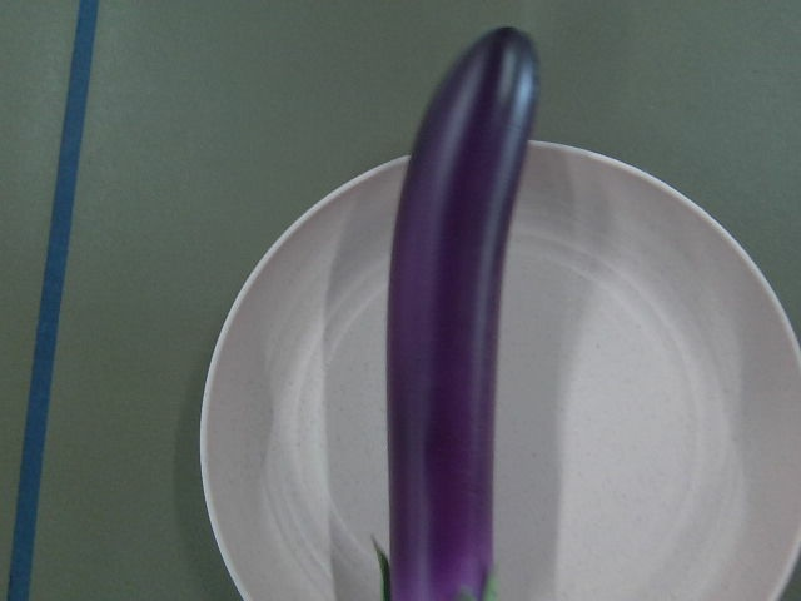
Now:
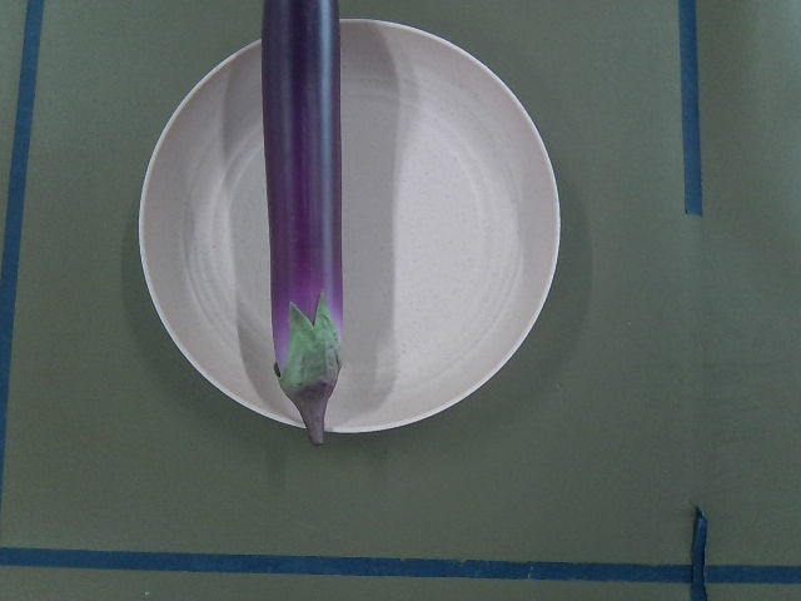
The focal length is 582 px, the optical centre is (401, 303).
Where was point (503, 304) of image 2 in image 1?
[716, 550]
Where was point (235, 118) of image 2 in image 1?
[333, 267]
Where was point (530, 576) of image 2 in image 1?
out of view
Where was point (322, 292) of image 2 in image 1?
[467, 558]
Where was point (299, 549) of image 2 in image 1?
out of view
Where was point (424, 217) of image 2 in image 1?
[595, 409]
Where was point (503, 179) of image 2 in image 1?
[712, 361]
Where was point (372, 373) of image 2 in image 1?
out of view
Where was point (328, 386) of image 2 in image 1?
out of view
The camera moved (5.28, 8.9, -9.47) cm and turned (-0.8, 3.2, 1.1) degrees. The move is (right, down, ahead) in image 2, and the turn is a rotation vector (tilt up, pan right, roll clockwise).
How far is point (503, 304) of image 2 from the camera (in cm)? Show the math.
Same point in image 1: (716, 550)
Lens distortion: small
With the camera's turn undone = (716, 550) rotated by (0.8, -3.2, -1.1) degrees = (678, 528)
Disparity in y = 528 - 304 = 224 px
Pixels from centre = 528 - 303 = 225 px
Depth = (focal length * move down - pixels from centre * move ahead) / disparity = (582 * 8.9 - 225 * (-9.47)) / 224 = (5179.8 - (-2130.75)) / 224 = 7310.55 / 224 = 32.6 cm
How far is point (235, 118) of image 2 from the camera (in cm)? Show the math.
Same point in image 1: (333, 267)
Lens distortion: small
With the camera's turn undone = (333, 267) rotated by (0.8, -3.2, -1.1) degrees = (299, 260)
Disparity in y = 260 - 118 = 142 px
Pixels from centre = 260 - 303 = -43 px
Depth = (focal length * move down - pixels from centre * move ahead) / disparity = (582 * 8.9 - (-43) * (-9.47)) / 142 = (5179.8 - 407.21) / 142 = 4772.59 / 142 = 33.6 cm
